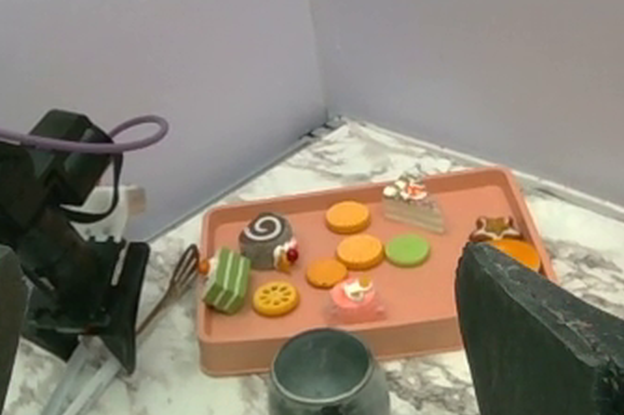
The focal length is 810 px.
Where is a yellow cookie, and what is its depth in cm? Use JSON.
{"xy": [278, 296], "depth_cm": 78.7}
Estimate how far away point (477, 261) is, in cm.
13.6
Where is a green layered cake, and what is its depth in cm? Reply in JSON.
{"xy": [228, 268], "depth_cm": 79.9}
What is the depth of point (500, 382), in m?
0.122
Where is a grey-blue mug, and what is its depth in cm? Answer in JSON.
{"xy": [326, 376], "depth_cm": 63.5}
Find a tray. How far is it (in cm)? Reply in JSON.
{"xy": [244, 337], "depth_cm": 73.5}
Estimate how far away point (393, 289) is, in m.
0.785
